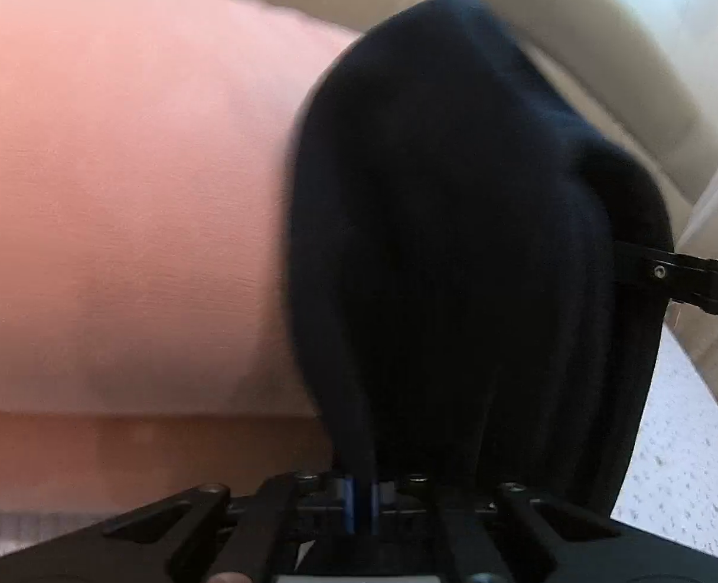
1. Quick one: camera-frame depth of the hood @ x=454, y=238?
5.0 inches.
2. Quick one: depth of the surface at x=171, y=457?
7.1 inches.
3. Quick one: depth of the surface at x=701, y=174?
43.1 inches.
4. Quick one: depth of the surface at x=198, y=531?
2.7 inches.
